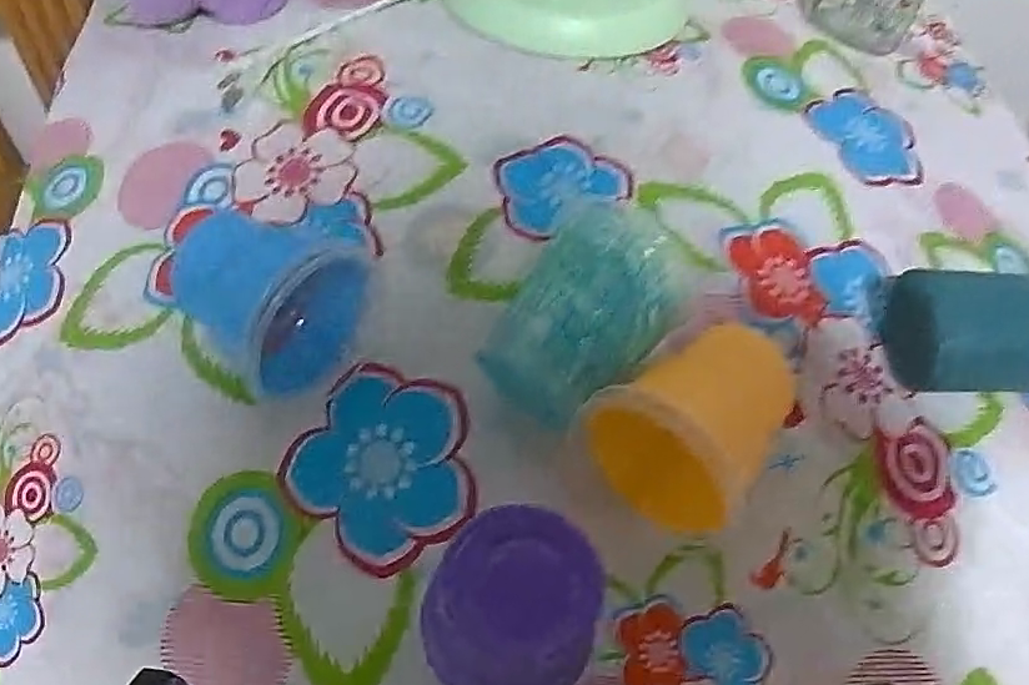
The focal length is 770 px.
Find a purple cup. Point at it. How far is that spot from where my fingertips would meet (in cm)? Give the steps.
Where the fingertips would meet: pixel (508, 656), depth ≈ 13.1 cm
Purple cup: pixel (511, 612), depth ≈ 23.0 cm
Ahead = object depth - fingertip depth = 23.0 - 13.1 = 9.9 cm
Right of the fingertips ≈ 0.1 cm
Down from the fingertips ≈ 1.3 cm
Distance = √(ahead² + right² + down²) = √(9.9² + 0.1² + 1.3²) = 10.0 cm
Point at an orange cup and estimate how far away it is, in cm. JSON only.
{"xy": [686, 427], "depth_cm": 26.7}
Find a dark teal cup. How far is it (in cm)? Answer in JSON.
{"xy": [975, 331], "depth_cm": 32.4}
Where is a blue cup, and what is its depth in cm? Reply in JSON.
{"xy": [274, 306], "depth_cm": 27.4}
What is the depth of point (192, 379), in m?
0.34
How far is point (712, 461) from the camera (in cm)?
26.5
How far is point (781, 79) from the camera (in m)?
0.45
